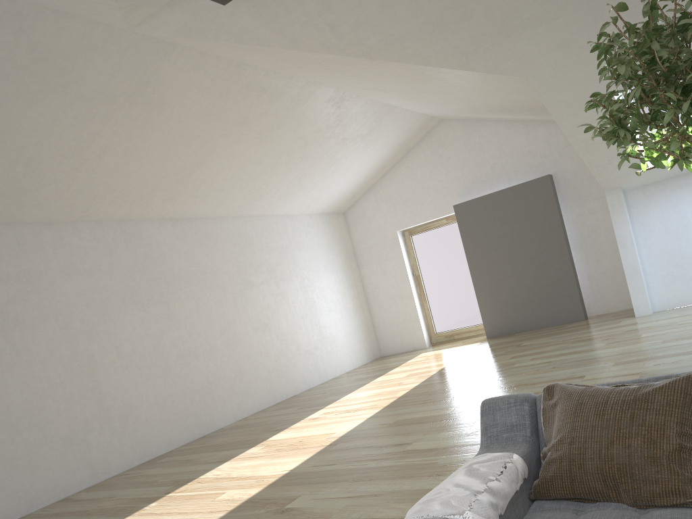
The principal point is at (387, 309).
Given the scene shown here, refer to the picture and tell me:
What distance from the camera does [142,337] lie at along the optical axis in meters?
7.01

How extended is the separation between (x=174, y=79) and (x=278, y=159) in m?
2.50

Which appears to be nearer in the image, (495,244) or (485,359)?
(485,359)

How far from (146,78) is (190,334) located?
3317 mm

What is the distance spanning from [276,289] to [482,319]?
333 cm

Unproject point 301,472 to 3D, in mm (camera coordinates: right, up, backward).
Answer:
(-652, -1243, -4562)

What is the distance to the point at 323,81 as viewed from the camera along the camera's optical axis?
6708 mm

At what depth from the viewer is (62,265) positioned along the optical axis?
20.9ft

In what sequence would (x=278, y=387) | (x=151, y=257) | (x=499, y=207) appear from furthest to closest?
(x=499, y=207), (x=278, y=387), (x=151, y=257)

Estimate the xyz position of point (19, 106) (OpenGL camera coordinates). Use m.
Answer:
(-2.94, 1.62, -4.79)

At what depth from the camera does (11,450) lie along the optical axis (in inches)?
220

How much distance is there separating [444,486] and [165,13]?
14.5ft

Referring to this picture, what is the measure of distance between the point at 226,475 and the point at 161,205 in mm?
3727

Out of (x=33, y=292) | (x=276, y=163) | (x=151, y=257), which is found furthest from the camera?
(x=276, y=163)

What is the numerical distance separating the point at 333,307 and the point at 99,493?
524 centimetres

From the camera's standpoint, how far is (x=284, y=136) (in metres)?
7.53

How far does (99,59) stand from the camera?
484 cm

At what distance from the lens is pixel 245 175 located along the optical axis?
7.83 meters

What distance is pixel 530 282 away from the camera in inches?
367

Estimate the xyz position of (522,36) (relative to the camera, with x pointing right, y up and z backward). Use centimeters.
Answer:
(114, 230, -506)

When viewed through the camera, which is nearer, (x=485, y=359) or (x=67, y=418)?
(x=67, y=418)

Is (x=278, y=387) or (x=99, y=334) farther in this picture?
(x=278, y=387)

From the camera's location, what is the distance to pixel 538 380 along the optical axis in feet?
18.5
